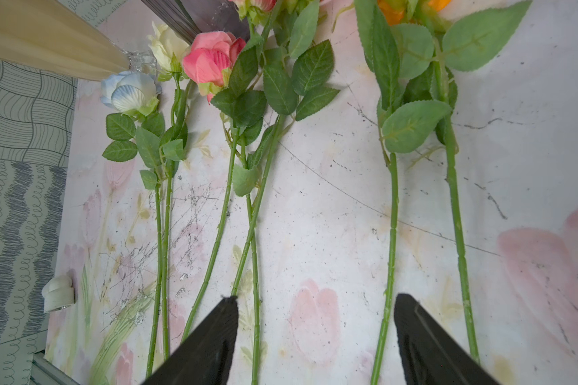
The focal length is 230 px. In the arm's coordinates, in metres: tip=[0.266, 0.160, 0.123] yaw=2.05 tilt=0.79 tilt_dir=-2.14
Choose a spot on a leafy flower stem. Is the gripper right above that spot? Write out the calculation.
Leafy flower stem: pixel (280, 117)
Where the gripper would land: (374, 267)
Error right in the picture ≈ -0.090 m
Error up in the picture ≈ 0.139 m
Picture right, in the arm's axes = (cos(yaw), sin(yaw)) = (cos(2.05), sin(2.05)) = (-0.461, 0.887)
Picture up, in the arm's axes = (-sin(yaw), cos(yaw)) = (-0.887, -0.461)
Move = error right × picture right + error up × picture up = -0.090 × (-0.461, 0.887) + 0.139 × (-0.887, -0.461) = (-0.082, -0.144) m
New position = tip + move = (0.266, 0.160) + (-0.082, -0.144) = (0.184, 0.016) m
Length of the move = √((-0.082)² + (-0.144)²) = 0.166 m
Lined up (within 0.02 m)? 0.166 ≥ 0.02, so no
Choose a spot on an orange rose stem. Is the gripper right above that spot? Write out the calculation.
Orange rose stem: pixel (392, 156)
Where the gripper would land: (374, 267)
Error right in the picture ≈ 0.023 m
Error up in the picture ≈ 0.083 m
Picture right, in the arm's axes = (cos(yaw), sin(yaw)) = (cos(2.05), sin(2.05)) = (-0.461, 0.887)
Picture up, in the arm's axes = (-sin(yaw), cos(yaw)) = (-0.887, -0.461)
Move = error right × picture right + error up × picture up = 0.023 × (-0.461, 0.887) + 0.083 × (-0.887, -0.461) = (-0.084, -0.018) m
New position = tip + move = (0.266, 0.160) + (-0.084, -0.018) = (0.182, 0.142) m
Length of the move = √((-0.084)² + (-0.018)²) = 0.086 m
Lined up (within 0.02 m)? 0.086 ≥ 0.02, so no
